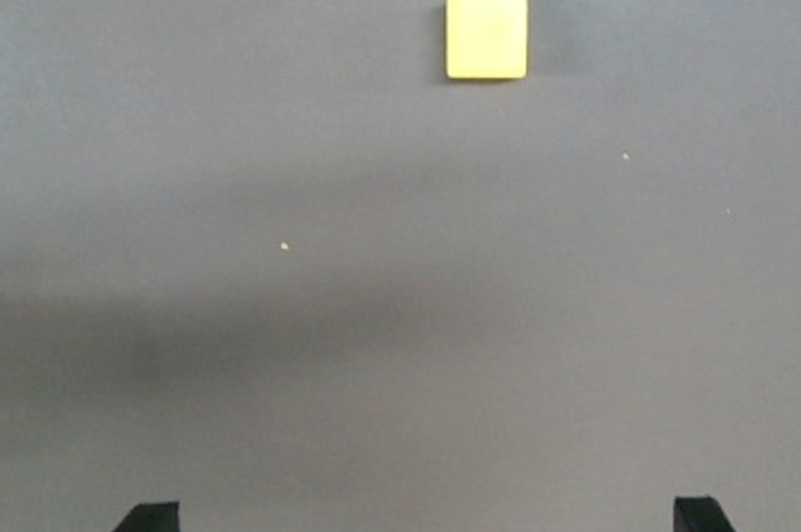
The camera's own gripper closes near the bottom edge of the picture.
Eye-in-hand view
Operator: How far is the fingertip position from the small bright yellow cube located at (486,24), in mm?
Robot: Roughly 395 mm.
